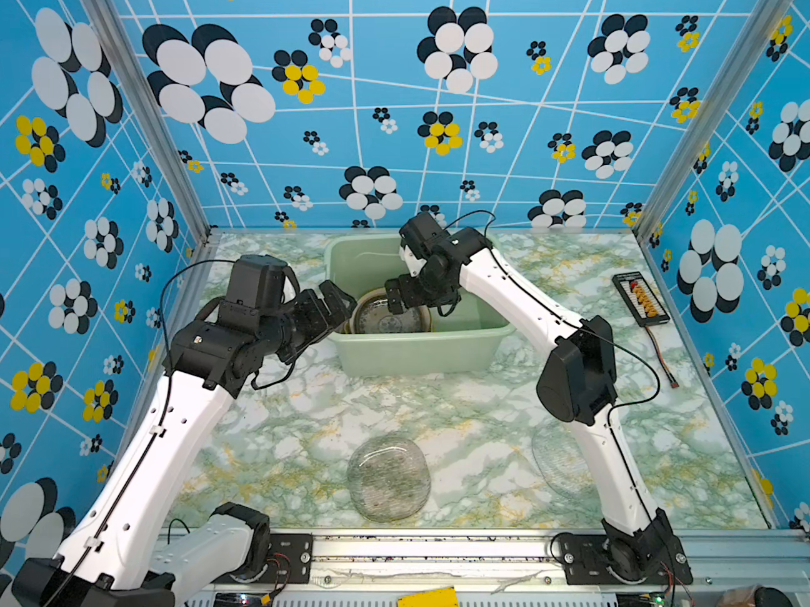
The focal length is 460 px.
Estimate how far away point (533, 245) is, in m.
1.20
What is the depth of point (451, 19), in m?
0.87
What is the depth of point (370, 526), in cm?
78.7
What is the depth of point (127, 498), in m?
0.40
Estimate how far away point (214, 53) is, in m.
0.90
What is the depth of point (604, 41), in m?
0.89
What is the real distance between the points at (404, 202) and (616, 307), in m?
0.58
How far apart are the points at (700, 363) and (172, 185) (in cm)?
129.6
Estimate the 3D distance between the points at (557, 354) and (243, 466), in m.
0.61
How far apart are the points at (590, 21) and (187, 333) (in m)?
0.88
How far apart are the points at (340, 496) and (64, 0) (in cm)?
95.5
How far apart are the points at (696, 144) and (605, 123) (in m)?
0.20
